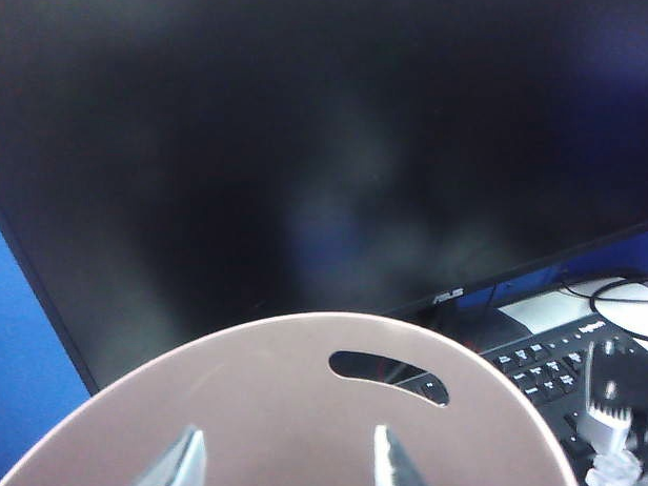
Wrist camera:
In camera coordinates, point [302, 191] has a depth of 14.1 inches.
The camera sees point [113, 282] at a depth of 13.6 inches.
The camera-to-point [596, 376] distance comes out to 11.0 inches.
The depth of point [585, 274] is 26.2 inches.
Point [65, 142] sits 11.9 inches from the camera.
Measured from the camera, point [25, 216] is 12.3 inches away.
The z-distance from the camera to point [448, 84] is 14.1 inches.
